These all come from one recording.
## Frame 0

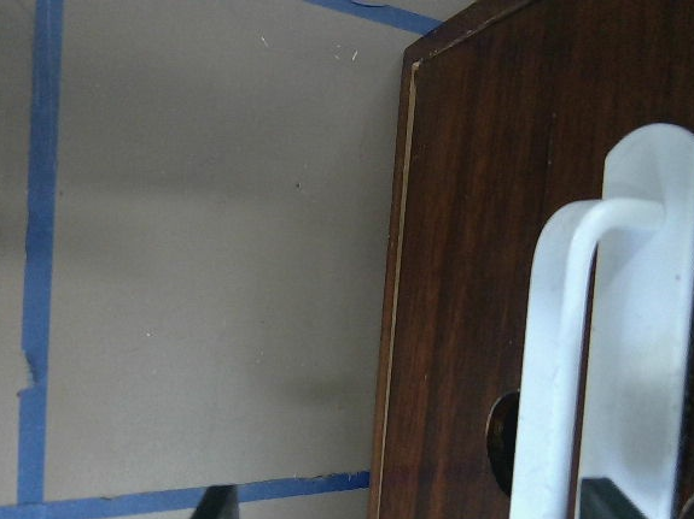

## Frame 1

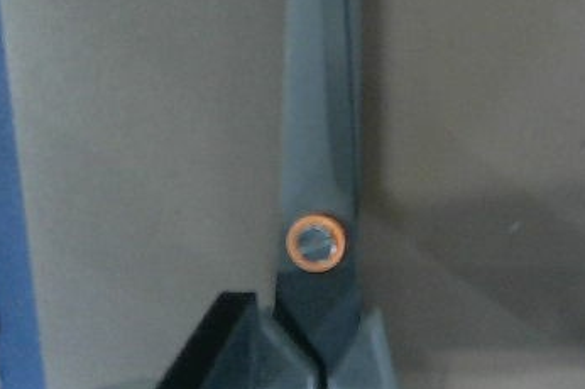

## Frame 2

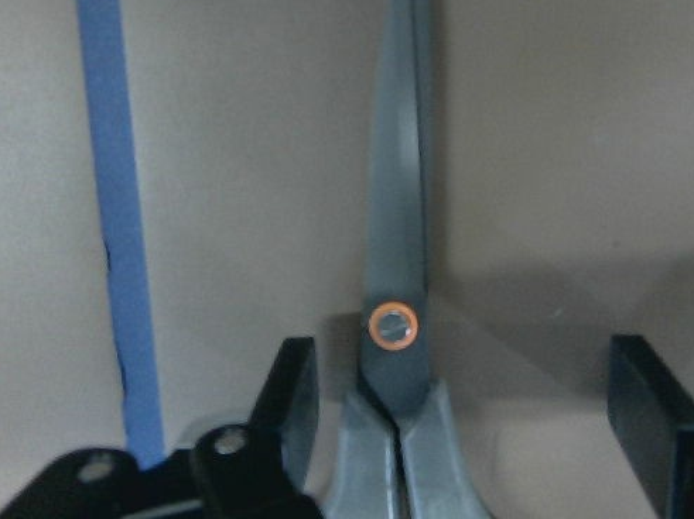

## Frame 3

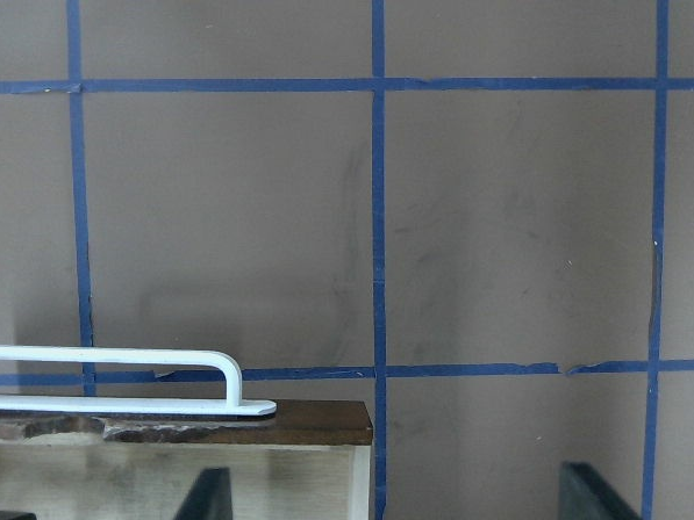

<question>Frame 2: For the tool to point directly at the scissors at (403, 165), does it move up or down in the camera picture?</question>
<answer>Up</answer>
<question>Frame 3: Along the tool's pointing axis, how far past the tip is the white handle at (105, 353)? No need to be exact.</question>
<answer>6 inches</answer>
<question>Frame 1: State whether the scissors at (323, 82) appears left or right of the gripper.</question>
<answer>Left</answer>
